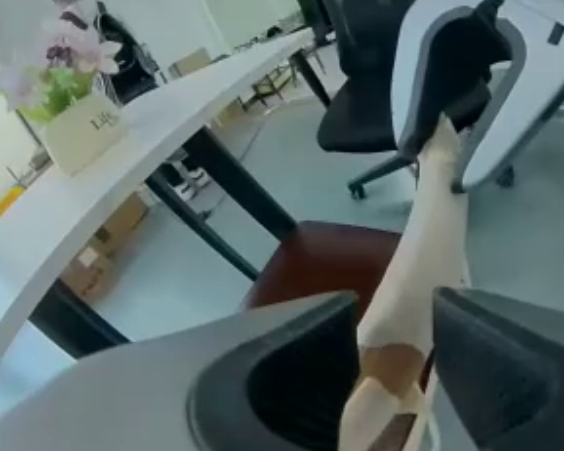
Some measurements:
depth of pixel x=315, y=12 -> 414.3 cm
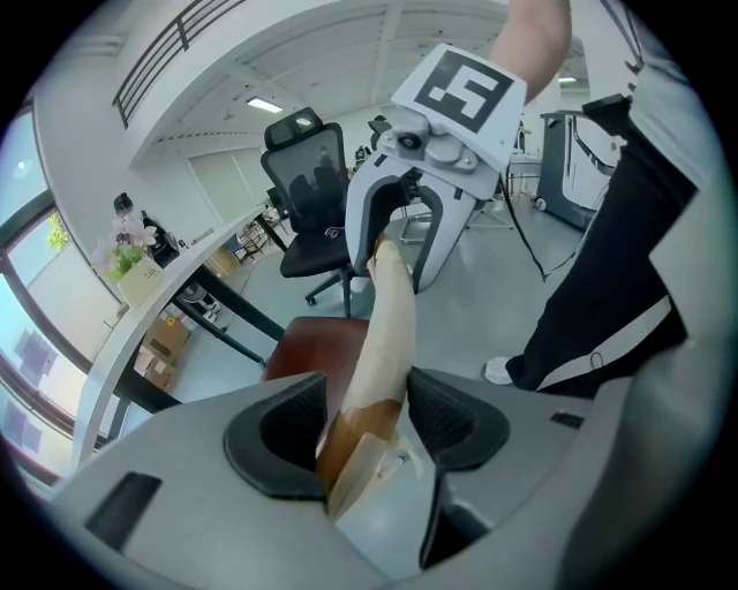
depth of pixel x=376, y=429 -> 7.6 cm
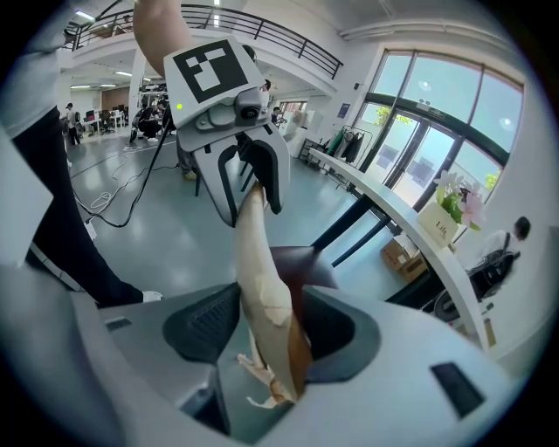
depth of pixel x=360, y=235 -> 172.8 cm
